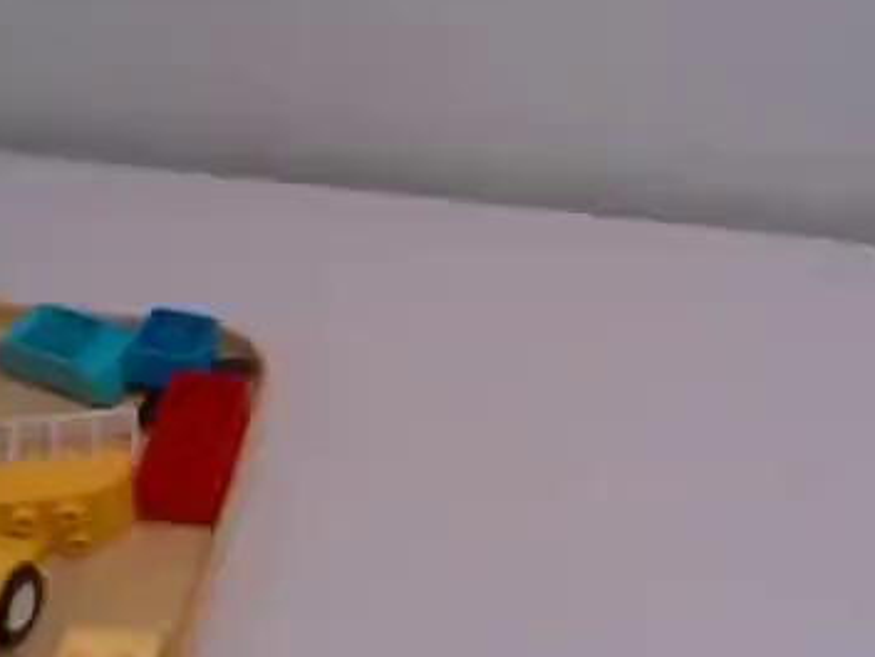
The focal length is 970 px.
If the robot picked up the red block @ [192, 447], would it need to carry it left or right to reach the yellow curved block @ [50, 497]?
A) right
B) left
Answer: B
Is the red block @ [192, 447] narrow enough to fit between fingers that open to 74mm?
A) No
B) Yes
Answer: B
